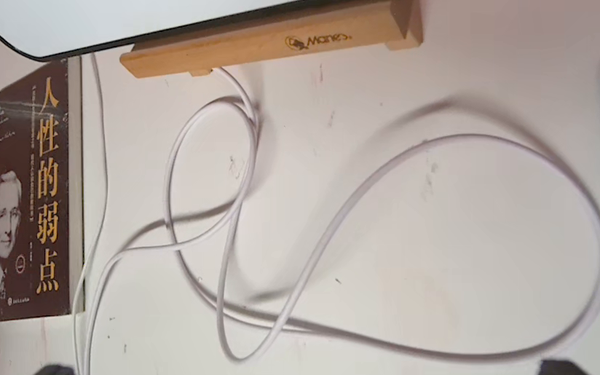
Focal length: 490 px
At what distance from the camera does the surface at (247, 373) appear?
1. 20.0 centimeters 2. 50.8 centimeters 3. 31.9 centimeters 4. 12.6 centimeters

3

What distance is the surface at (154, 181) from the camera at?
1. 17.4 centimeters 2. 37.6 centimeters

2

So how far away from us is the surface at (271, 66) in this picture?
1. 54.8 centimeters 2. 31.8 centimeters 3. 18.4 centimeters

2

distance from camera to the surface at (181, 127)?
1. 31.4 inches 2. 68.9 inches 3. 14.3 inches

3

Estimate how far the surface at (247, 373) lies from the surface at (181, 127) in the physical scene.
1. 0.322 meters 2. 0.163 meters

2

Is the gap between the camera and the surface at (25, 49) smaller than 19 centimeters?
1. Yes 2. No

2

